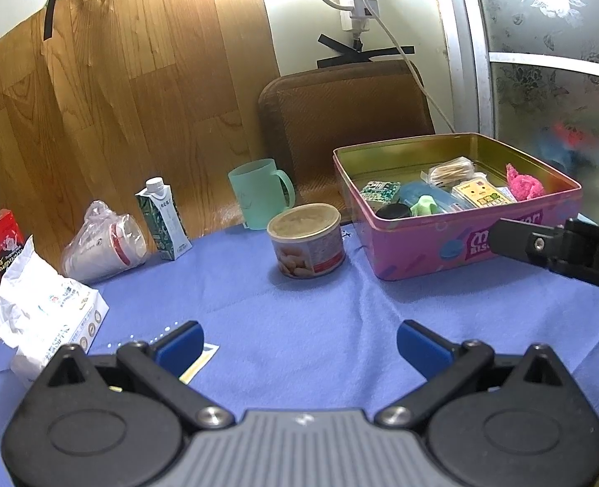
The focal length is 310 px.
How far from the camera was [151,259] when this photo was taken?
473mm

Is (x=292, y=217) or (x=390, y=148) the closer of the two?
(x=292, y=217)

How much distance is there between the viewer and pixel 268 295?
32.4 cm

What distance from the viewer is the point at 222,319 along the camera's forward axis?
0.305 meters

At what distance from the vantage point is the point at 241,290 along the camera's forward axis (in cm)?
34.3

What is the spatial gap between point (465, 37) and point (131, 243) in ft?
2.588

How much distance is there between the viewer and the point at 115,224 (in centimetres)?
44.3

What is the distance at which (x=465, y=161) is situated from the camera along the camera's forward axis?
0.393 metres

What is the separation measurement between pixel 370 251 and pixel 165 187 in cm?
31.9

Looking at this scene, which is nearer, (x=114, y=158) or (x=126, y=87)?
(x=126, y=87)

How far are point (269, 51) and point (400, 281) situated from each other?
0.442 m

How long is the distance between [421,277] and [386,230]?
67 mm

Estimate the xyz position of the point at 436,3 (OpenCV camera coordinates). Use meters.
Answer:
(0.310, -0.551, 0.488)

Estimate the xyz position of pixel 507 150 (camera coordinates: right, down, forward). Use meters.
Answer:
(0.349, -0.158, 0.414)

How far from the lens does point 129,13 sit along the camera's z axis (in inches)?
13.89

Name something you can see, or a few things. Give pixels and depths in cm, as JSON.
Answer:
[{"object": "white tissue pack", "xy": [48, 311], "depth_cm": 26.2}, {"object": "open pink rectangular biscuit tin", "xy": [434, 249], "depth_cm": 28.1}, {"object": "blue tablecloth", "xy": [297, 311], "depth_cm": 29.4}, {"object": "small green-and-white drink carton", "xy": [163, 225], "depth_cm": 43.7}, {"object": "mint-green plastic mug", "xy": [262, 193], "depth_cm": 46.1}, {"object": "beige lid", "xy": [305, 221], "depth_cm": 34.2}]

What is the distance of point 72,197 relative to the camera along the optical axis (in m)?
0.463

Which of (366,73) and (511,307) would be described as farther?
(366,73)
